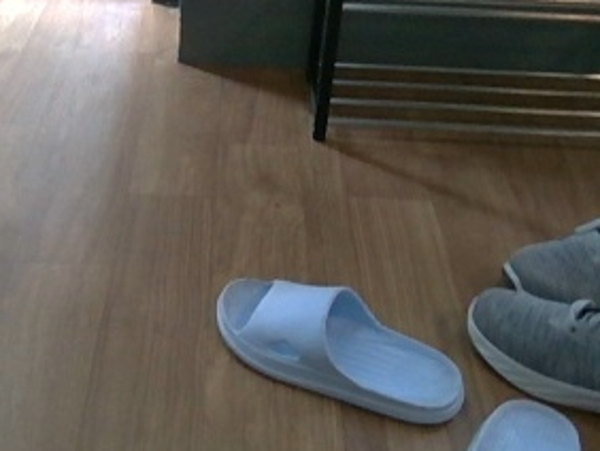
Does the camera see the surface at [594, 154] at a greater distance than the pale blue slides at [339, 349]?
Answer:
Yes.
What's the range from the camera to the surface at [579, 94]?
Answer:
130.7 centimeters.
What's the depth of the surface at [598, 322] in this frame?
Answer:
77.0 centimeters.
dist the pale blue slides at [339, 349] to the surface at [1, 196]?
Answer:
46.0 centimeters.
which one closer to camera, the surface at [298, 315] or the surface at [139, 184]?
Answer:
The surface at [298, 315].
